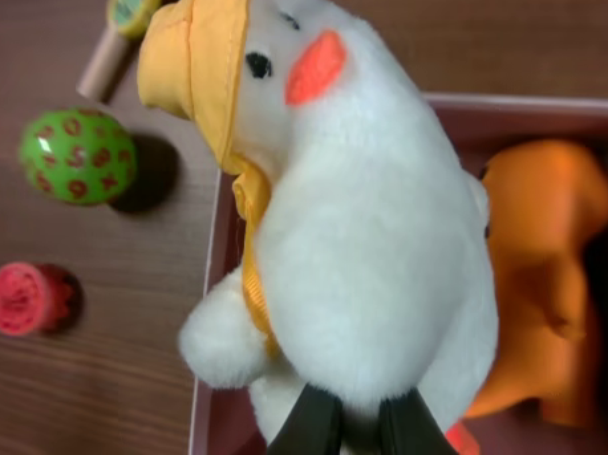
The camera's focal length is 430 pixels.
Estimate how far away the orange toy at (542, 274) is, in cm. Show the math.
Actual size ≈ 12.2 cm
Opposite edges: (534, 397), (551, 141)
Apparent size = √((551 - 534)² + (397 - 141)²) = 257 px
Distance = focal length × actual size / apparent size = 430 × 12.2 / 257 = 20.4 cm
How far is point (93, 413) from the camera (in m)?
0.307
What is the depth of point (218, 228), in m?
0.201
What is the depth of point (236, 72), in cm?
9.4
